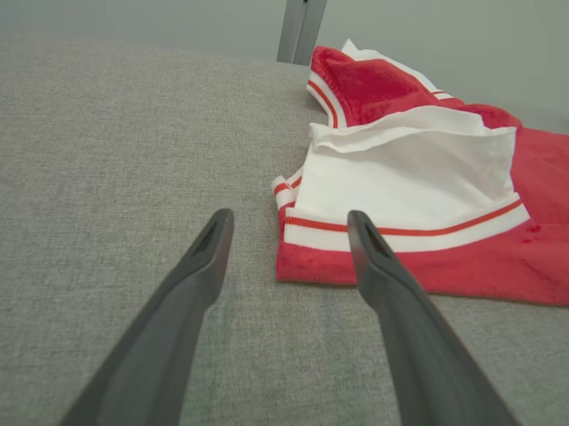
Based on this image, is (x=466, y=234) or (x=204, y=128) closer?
(x=466, y=234)

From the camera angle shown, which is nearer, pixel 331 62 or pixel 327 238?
pixel 327 238

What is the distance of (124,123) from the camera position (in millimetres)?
186

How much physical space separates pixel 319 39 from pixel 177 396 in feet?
2.231

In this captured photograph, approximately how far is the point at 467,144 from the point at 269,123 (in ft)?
0.437

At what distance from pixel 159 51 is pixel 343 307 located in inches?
11.61

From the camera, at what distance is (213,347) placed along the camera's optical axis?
0.378 ft

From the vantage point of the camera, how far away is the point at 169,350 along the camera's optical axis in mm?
64

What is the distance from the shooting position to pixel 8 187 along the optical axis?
139mm

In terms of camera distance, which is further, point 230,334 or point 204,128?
point 204,128

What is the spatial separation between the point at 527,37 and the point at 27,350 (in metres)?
1.010

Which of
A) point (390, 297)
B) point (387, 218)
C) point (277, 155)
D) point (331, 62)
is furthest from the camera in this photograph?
point (331, 62)

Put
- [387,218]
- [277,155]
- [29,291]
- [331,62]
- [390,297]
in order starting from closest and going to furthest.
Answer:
[390,297]
[29,291]
[387,218]
[277,155]
[331,62]

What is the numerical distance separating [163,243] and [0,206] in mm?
82

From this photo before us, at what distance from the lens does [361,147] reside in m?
0.171

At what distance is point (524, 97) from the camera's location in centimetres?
80.0

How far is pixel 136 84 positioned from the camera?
0.222 m

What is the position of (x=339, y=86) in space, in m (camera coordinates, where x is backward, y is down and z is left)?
(-0.228, -0.103, -0.044)

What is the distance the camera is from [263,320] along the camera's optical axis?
0.412 feet

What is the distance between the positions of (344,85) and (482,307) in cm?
17.8

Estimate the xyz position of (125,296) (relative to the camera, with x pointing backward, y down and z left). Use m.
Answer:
(-0.119, 0.035, 0.067)

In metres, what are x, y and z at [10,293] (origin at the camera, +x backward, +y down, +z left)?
(-0.110, 0.032, 0.110)

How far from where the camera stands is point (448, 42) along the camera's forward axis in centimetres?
64.5
